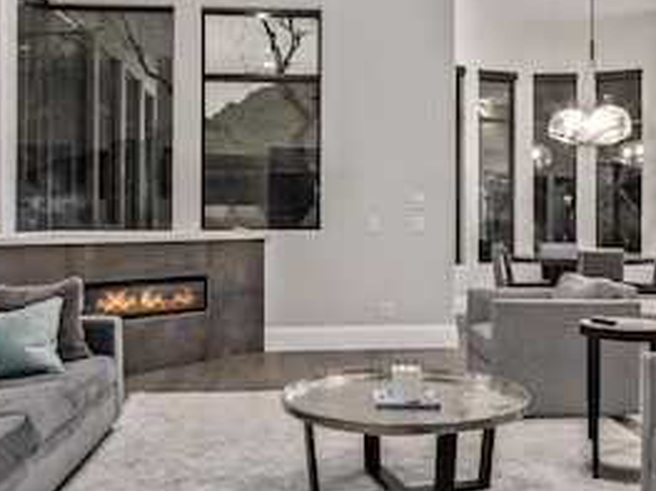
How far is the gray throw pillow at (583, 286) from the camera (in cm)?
487.9
